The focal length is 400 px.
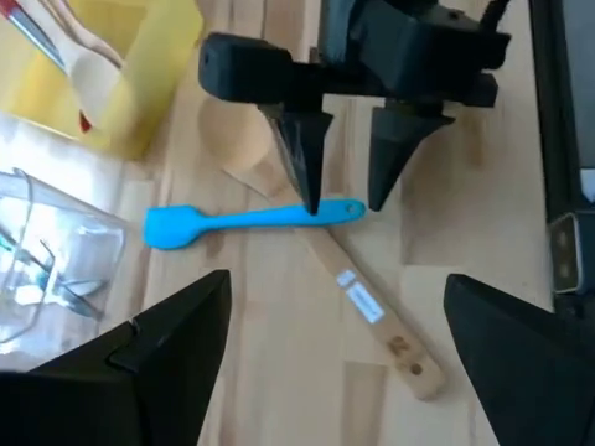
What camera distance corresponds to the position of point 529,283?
0.854ft

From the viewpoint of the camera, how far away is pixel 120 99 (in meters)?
0.368

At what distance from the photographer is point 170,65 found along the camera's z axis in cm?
40.0

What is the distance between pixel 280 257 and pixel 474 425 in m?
0.176

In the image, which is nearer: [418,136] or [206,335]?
[206,335]

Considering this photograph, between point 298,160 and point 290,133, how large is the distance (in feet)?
0.062

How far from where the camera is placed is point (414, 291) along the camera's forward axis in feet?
0.927

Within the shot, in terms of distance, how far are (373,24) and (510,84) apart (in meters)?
0.145

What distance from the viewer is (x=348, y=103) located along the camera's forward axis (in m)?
0.338

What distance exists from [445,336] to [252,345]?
143 millimetres

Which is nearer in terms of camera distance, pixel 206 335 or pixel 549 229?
pixel 206 335

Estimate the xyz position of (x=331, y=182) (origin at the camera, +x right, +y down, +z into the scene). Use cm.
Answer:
(2.8, -3.2, 32.4)

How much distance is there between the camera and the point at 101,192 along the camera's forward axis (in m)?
0.404

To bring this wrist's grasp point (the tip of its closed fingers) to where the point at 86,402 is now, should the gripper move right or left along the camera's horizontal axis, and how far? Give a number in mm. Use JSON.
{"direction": "left", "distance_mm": 37}

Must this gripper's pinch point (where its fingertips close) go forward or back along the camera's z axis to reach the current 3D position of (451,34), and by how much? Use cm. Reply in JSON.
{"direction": "forward", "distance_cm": 7.3}

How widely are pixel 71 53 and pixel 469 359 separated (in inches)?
18.21

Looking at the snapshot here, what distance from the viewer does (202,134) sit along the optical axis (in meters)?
0.378

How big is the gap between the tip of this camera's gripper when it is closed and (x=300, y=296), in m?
0.203

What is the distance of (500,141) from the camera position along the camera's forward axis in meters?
0.289

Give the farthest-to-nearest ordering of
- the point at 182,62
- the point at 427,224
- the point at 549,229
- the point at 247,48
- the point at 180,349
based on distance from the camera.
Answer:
the point at 182,62
the point at 427,224
the point at 549,229
the point at 247,48
the point at 180,349

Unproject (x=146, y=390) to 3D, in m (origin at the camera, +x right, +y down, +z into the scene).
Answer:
(-0.024, 0.026, 0.063)

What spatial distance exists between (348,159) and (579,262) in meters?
0.174

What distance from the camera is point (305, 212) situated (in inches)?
12.01

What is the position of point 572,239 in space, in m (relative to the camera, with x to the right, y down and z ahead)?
(0.150, 0.009, 0.216)

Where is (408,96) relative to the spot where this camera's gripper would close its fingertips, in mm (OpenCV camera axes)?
(45, -83, 91)

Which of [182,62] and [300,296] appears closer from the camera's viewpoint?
[300,296]

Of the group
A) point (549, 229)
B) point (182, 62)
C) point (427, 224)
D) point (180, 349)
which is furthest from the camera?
point (182, 62)
